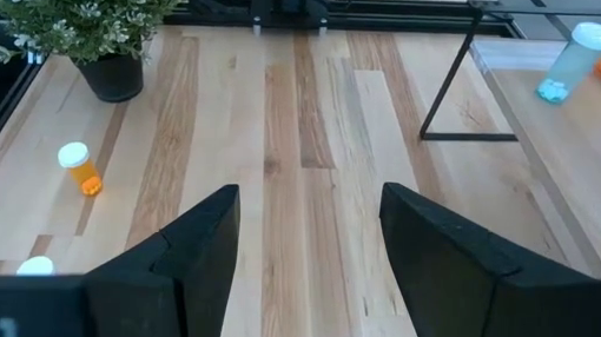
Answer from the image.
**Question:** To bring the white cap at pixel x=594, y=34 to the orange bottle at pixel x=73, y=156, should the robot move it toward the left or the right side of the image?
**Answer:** left

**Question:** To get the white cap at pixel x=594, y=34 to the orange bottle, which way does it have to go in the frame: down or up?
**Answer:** down

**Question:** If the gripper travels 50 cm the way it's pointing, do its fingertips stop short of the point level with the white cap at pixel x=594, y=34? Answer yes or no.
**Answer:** no

